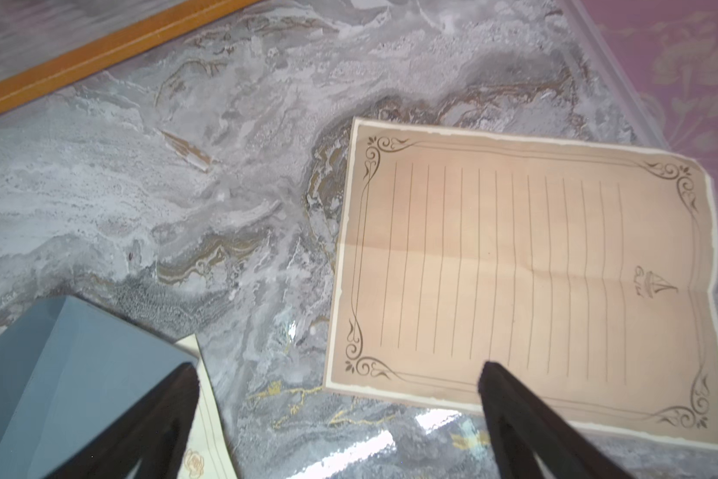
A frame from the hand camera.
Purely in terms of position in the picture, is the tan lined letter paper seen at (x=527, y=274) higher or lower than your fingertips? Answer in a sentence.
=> In the picture, the tan lined letter paper seen at (x=527, y=274) appears higher than the fingertips.
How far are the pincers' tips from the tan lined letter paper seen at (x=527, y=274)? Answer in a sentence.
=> That's about 17.4 cm.
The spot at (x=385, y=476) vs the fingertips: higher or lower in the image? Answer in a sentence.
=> In the image, the spot at (x=385, y=476) appears lower than the fingertips.
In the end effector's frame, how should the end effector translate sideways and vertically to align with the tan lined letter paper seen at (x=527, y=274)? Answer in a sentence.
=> Move 13.4 cm right and 3.9 cm down.
